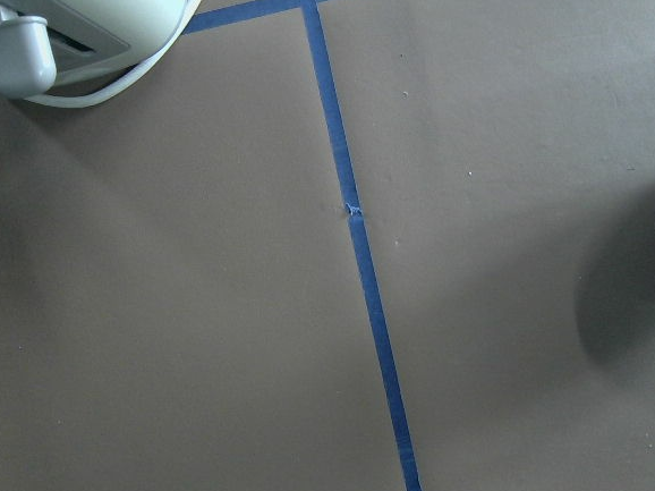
The straight-line distance between the surface at (27, 137) and the surface at (59, 91) is 4cm.
The z-distance from the camera to the surface at (445, 24) is 32cm.
Relative to the camera, the surface at (129, 483) sits at a depth of 36cm.
Along the camera's viewing axis, the surface at (172, 32) is 30cm out.
The camera depth at the surface at (454, 307) is 34cm.
The depth of the surface at (59, 91) is 33cm.
The surface at (27, 137) sits 34cm from the camera.
Relative to the camera, the surface at (436, 416) sits at a depth of 35cm.
